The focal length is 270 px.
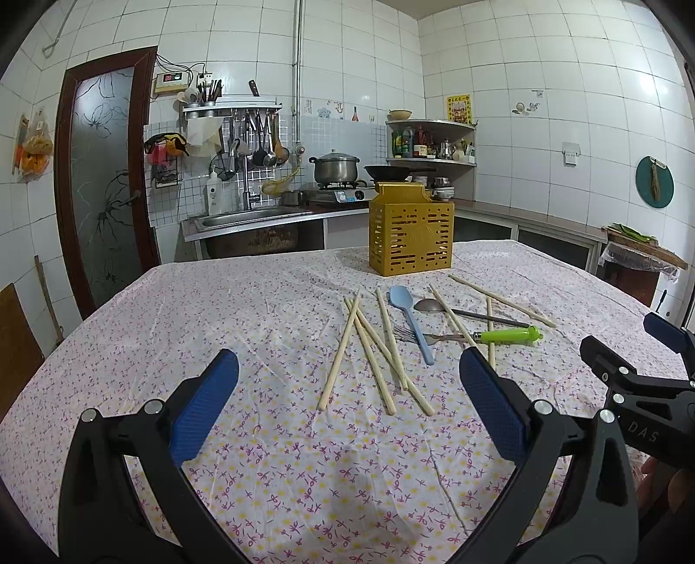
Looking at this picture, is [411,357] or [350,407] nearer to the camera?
[350,407]

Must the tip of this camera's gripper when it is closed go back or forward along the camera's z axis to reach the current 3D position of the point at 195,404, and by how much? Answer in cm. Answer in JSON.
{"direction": "back", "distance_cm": 6.1}

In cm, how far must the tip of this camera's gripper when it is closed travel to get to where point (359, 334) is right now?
18.1

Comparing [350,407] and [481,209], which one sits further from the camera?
[481,209]

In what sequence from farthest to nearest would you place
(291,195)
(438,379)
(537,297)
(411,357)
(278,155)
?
(291,195), (278,155), (537,297), (411,357), (438,379)

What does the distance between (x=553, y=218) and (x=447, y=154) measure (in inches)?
37.68

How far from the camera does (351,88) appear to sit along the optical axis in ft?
5.46

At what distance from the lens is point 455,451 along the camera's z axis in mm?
154

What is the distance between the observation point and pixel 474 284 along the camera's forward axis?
42.4 centimetres

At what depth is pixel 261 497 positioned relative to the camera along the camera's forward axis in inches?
4.82

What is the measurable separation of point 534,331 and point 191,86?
1773 millimetres

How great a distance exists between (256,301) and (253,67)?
165.0 centimetres

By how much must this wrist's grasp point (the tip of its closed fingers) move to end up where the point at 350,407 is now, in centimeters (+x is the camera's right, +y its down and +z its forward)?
(0.3, 7.5, 7.5)

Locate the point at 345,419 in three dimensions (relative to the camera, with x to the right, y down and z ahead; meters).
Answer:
(-0.002, 0.115, 0.194)

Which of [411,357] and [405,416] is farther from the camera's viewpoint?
[411,357]

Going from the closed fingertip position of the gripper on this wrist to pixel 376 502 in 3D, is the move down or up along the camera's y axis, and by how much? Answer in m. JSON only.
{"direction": "down", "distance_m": 0.107}

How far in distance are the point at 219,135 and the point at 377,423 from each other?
1525mm

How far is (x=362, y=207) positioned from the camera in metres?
1.33

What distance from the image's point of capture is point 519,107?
4.692 feet

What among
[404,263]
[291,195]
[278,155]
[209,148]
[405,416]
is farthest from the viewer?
[291,195]

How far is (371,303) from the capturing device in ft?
1.25

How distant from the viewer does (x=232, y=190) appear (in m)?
1.43

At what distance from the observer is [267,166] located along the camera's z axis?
141.5 cm

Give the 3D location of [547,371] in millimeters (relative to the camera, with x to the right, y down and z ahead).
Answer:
(212, 101, 213)

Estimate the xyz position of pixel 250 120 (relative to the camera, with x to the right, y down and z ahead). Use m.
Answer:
(-0.561, -0.905, 1.295)

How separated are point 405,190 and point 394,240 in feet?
0.42

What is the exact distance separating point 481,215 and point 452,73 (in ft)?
4.89
